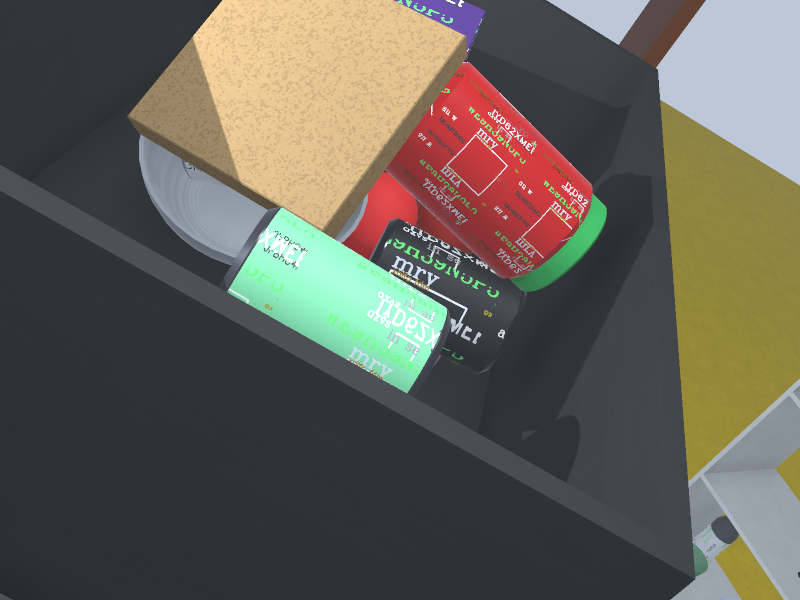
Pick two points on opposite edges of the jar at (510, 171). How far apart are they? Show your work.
Actual span: about 8.4 cm
Opposite edges: (454, 233), (543, 137)
Apparent span = sqrt((543 - 454)^2 + (233 - 137)^2) = 131 px
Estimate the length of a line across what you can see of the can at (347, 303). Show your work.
Actual span: about 10.9 cm
Opposite edges: (244, 244), (438, 355)
Apparent span = sqrt((438 - 244)^2 + (355 - 244)^2) = 224 px
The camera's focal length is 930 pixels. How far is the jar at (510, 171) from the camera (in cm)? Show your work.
Distance from the camera = focal length * actual span / apparent span = 930 * 8.4 / 131 = 59.6 cm
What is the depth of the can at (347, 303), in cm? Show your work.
Distance from the camera = focal length * actual span / apparent span = 930 * 10.9 / 224 = 45.3 cm
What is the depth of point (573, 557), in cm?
35.7
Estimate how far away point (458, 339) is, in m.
0.641
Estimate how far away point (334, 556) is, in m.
0.385
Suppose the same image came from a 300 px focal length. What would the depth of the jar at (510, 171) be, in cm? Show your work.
Distance from the camera = focal length * actual span / apparent span = 300 * 8.4 / 131 = 19.2 cm
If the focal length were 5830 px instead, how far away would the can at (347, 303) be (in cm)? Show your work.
Distance from the camera = focal length * actual span / apparent span = 5830 * 10.9 / 224 = 283.7 cm
